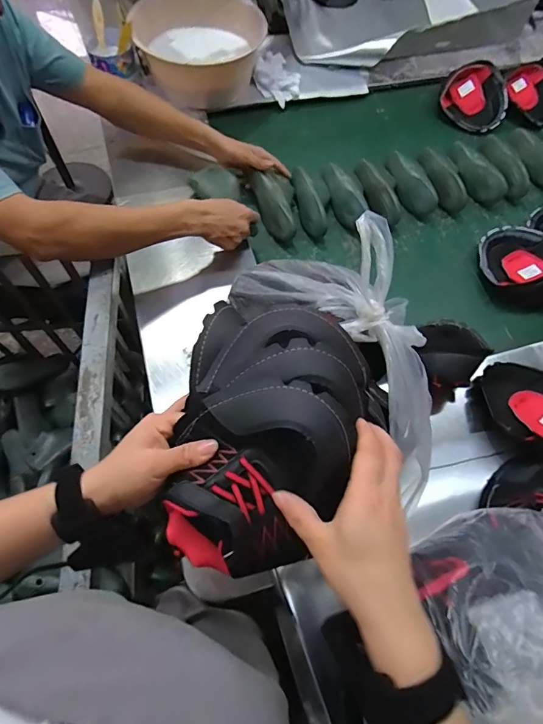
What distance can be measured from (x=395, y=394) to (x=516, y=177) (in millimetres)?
793

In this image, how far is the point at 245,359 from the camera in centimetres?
35.2

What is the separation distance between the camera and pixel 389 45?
3.391ft

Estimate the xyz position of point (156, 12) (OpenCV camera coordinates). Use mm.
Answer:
(-281, -857, 1006)

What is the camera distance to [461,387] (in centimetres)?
72.4

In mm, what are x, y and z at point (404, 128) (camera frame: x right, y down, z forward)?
(356, -625, 1098)

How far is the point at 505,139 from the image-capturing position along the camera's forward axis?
3.368 ft

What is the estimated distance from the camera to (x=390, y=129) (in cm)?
110.0

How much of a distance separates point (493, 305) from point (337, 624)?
26.43 inches

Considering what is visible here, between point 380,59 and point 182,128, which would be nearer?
point 182,128

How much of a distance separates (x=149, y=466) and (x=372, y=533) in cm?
18.1

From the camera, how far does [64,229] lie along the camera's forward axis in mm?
603

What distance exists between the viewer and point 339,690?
1.583 feet

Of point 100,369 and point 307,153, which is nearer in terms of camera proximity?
point 100,369

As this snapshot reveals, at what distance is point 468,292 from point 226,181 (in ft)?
1.816

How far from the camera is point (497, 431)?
688 mm

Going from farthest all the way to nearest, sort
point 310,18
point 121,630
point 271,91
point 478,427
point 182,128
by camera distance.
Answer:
point 310,18 → point 271,91 → point 182,128 → point 478,427 → point 121,630

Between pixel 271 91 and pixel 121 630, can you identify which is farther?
pixel 271 91

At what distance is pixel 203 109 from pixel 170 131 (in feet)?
0.546

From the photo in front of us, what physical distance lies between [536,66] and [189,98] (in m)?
0.929

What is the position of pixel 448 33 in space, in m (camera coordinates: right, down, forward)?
(0.486, -0.902, 1.125)

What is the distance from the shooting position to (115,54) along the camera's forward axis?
93.6 cm

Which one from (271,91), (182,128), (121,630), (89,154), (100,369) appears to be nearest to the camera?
(121,630)
